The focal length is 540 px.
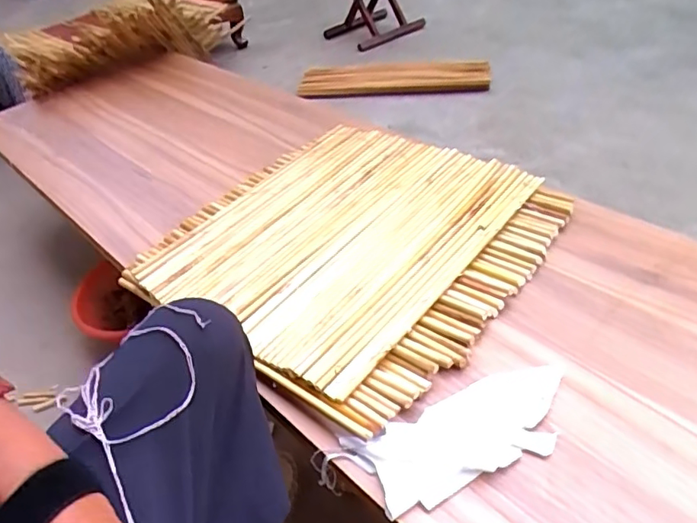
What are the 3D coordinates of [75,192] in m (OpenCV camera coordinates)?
(-0.465, -0.117, 0.923)

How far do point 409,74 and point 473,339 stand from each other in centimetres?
93.4

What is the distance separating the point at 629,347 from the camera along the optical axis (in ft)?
1.760

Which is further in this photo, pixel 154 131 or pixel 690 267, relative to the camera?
pixel 154 131

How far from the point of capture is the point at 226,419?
45.3 centimetres

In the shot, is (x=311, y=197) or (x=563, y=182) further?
(x=563, y=182)

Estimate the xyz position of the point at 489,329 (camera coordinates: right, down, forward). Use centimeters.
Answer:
(15.0, 7.2, 57.6)

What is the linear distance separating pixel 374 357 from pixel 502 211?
271 millimetres

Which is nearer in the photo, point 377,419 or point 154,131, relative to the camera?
point 377,419

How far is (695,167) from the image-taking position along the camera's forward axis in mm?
1070

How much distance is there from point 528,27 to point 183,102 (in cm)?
89.1

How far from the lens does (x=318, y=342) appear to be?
0.565 metres

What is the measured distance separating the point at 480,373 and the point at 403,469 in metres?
0.128

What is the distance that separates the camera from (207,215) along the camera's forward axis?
777mm

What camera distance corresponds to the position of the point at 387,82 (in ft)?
4.454

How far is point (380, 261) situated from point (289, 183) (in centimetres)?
22.5

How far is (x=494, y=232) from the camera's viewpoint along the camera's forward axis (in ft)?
2.182

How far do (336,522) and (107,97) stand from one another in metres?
0.997

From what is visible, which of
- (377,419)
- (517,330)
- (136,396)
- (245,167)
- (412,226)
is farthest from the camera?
(245,167)

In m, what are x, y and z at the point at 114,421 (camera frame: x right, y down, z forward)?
(-0.167, 0.114, 0.387)

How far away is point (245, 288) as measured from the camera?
2.140ft

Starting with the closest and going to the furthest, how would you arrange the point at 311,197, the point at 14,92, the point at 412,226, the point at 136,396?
1. the point at 136,396
2. the point at 412,226
3. the point at 311,197
4. the point at 14,92

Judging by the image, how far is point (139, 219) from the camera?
2.782 ft
